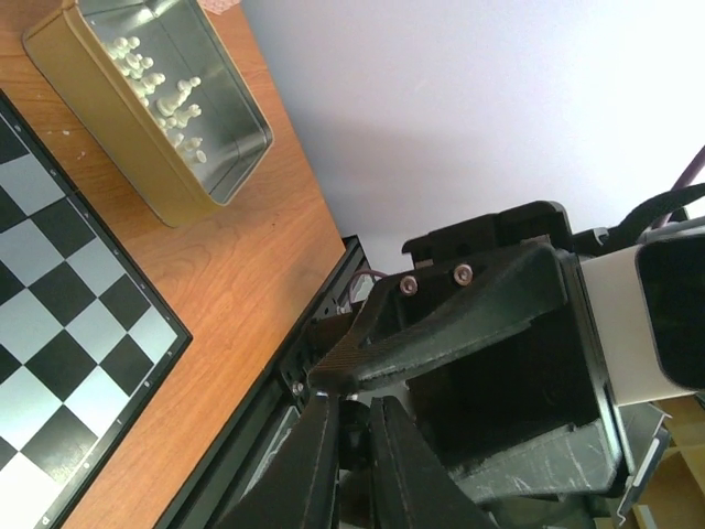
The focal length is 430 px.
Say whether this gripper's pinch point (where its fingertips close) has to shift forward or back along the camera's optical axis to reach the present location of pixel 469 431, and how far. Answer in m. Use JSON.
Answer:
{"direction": "forward", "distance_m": 0.050}

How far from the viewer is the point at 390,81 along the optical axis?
712 millimetres

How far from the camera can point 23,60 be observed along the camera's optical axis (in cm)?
30.5

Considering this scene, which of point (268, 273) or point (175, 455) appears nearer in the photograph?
point (175, 455)

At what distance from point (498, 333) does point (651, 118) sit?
70.5 centimetres

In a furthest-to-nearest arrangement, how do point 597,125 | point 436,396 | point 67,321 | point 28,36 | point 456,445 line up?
point 597,125 > point 28,36 > point 67,321 > point 436,396 > point 456,445

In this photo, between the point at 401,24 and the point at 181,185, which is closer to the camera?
the point at 181,185

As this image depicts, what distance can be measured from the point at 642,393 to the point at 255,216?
457 mm

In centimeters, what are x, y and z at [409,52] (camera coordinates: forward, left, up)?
(68.8, -9.7, 34.3)

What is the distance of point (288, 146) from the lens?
67.5 centimetres

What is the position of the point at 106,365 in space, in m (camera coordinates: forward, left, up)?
(0.280, 0.159, -0.065)

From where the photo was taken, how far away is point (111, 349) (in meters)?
0.287

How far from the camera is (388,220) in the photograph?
81.0 cm

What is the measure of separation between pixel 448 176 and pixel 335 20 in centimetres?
31.8

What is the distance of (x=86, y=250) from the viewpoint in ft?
0.952

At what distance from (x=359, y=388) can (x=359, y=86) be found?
0.716 metres

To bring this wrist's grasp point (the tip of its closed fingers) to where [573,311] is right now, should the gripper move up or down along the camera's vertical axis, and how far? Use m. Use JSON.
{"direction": "up", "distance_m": 0.021}

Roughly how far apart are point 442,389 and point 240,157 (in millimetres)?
414

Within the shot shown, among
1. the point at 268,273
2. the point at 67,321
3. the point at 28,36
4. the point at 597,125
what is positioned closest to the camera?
the point at 67,321

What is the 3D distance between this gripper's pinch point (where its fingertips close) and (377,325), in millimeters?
38

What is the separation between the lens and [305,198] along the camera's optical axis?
2.229 ft

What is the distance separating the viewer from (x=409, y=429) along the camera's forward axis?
7.3cm

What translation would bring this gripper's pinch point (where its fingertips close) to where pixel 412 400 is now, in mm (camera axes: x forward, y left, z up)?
(73, -23, -18)

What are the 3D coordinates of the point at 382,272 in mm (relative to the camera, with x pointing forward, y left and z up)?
(852, -66, -14)

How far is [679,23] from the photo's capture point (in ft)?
1.909

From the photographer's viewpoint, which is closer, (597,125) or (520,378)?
(520,378)

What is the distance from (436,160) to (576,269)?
2.088 feet
